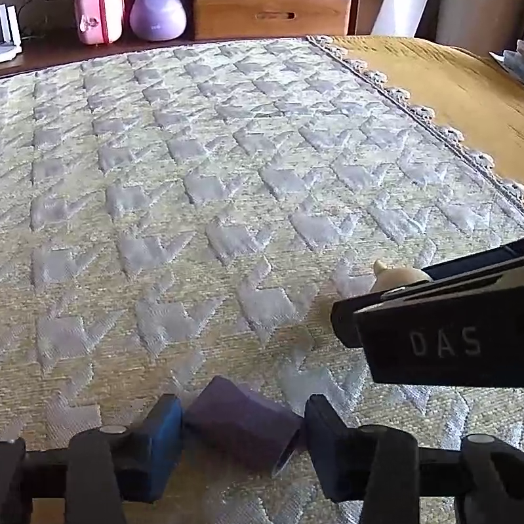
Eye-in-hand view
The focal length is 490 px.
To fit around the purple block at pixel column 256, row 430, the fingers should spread 2 cm.
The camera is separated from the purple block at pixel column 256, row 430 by 15 cm.
